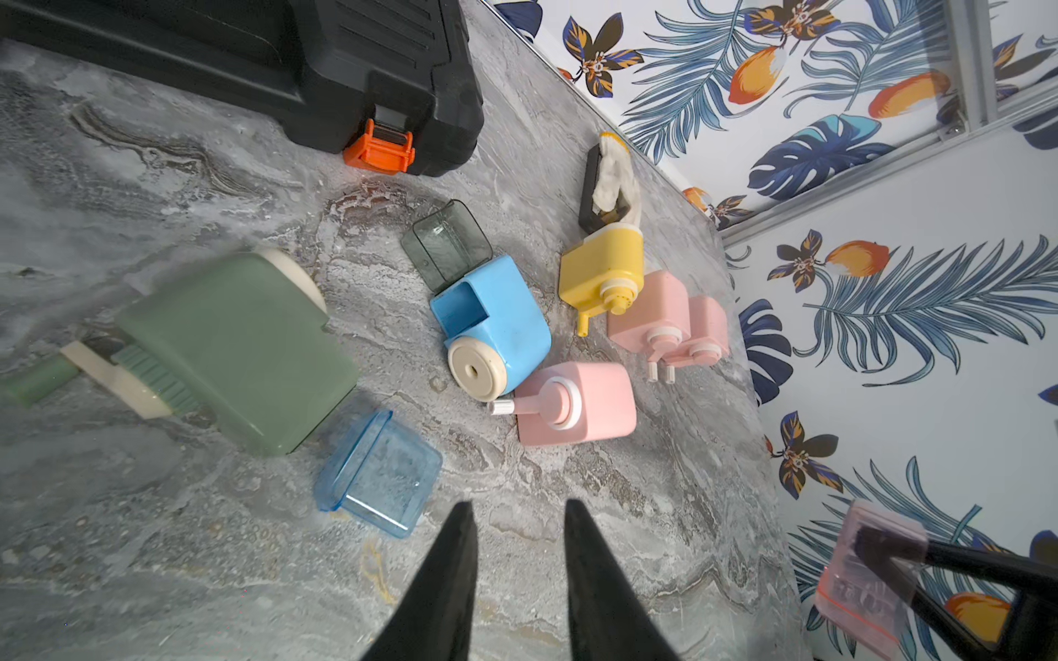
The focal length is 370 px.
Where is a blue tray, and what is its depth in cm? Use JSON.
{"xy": [378, 475], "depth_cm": 20.5}
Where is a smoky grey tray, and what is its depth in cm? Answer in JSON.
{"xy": [446, 246], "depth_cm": 29.8}
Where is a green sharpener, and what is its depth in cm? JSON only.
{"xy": [240, 349], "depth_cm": 15.7}
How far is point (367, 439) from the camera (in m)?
0.206
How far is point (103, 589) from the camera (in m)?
0.150
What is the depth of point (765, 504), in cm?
56.5
